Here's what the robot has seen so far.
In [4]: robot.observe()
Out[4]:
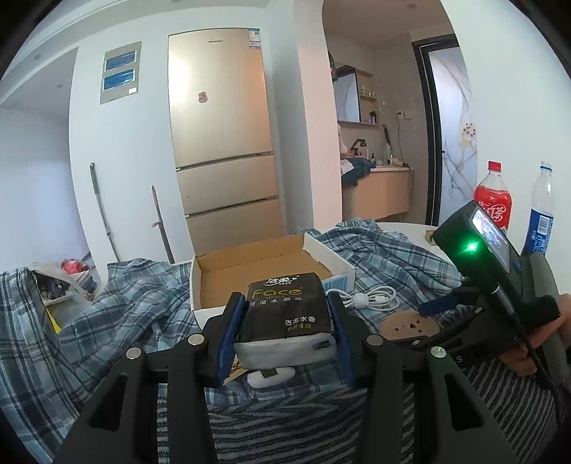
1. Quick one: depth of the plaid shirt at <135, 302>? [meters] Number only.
0.292
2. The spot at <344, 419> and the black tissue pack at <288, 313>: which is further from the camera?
spot at <344, 419>
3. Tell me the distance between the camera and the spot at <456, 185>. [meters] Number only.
1.458
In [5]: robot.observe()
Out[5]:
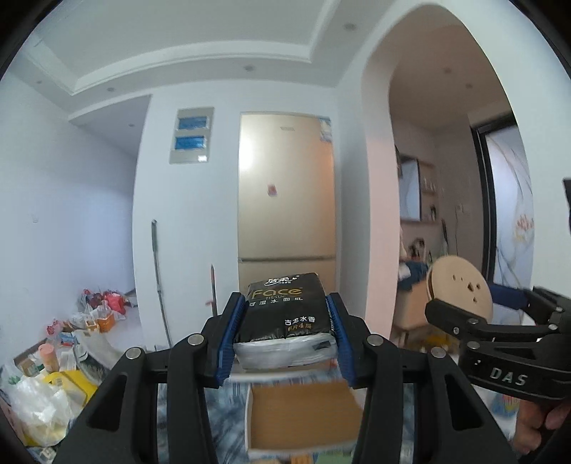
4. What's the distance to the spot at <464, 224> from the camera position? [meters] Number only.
1.552
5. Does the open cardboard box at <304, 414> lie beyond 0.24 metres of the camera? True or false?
True.
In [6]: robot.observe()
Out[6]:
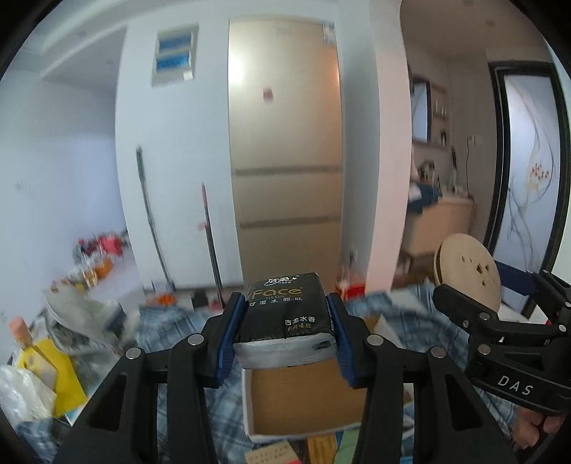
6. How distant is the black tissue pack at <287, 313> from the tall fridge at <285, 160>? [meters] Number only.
0.920
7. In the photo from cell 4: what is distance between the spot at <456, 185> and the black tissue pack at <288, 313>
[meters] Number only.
2.096
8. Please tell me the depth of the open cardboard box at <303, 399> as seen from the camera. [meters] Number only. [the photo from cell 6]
0.251
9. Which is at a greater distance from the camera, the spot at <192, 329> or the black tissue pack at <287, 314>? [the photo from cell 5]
spot at <192, 329>
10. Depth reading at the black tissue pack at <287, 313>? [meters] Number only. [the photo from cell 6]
0.101
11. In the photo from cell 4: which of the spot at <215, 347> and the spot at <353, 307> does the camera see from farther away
spot at <353, 307>
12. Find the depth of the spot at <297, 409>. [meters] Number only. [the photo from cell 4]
0.140
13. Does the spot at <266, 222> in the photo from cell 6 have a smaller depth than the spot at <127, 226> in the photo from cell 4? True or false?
True.
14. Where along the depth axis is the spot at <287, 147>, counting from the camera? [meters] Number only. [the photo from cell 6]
0.913
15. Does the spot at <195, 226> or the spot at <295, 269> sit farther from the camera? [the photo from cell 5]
spot at <195, 226>
